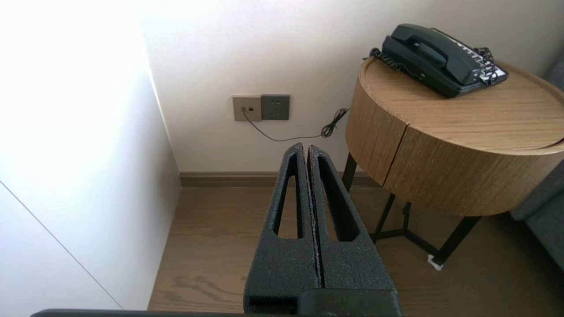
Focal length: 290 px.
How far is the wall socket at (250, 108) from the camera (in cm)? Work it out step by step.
Actual span ≈ 8.9 cm
Endpoints: (233, 108), (261, 108)
Span in pixels = 261 − 233 = 28 px
Distance from the camera = focal length × actual span / span in pixels = 290 × 8.9 / 28 = 92.2 cm
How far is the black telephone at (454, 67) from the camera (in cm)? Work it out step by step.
Actual span ≈ 24.0 cm
Endpoints: (384, 41), (497, 83)
Span in pixels = √((497 − 384)² + (83 − 41)²) = 121 px
Distance from the camera = focal length × actual span / span in pixels = 290 × 24.0 / 121 = 57.5 cm
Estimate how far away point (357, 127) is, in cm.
60.8
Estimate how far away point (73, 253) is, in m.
0.522
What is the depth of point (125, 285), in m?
0.709
